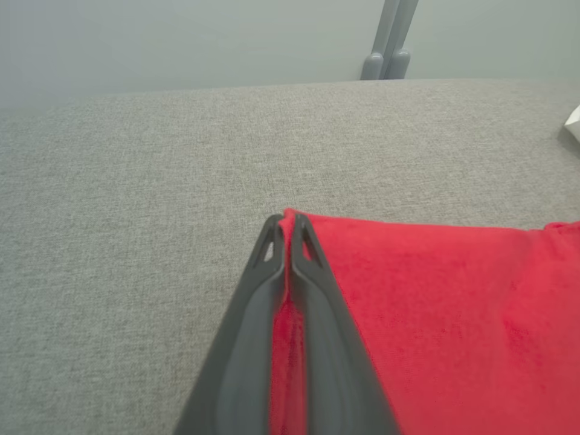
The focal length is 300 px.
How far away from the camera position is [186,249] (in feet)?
0.511

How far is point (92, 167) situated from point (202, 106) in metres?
0.093

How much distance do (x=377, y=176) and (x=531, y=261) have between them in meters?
0.095

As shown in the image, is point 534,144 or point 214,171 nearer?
point 214,171

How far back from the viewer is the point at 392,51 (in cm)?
58.3

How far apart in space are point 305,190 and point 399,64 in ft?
1.842

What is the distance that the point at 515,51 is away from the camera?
648 mm

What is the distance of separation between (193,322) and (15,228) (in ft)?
0.398

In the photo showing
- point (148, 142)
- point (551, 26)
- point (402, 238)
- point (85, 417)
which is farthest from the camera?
point (551, 26)

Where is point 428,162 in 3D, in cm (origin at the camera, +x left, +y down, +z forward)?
(-9.5, -3.8, 20.5)

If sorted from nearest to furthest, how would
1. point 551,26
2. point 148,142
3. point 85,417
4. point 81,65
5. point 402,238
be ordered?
point 85,417 < point 402,238 < point 148,142 < point 81,65 < point 551,26

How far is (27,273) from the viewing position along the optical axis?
5.63 inches

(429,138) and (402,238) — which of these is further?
(429,138)

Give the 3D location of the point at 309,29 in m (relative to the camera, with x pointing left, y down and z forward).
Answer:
(-0.035, -0.335, 0.515)

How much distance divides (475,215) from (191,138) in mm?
192

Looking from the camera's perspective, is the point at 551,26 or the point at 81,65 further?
the point at 551,26

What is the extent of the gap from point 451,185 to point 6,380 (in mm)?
255

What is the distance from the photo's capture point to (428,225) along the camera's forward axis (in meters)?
0.173

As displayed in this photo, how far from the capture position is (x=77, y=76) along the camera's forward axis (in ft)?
1.533

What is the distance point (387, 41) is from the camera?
22.20 inches

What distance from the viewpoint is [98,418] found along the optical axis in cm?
11.2

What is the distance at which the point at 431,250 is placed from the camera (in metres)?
0.159

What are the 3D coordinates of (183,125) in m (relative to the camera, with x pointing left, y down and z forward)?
(0.079, -0.068, 0.214)
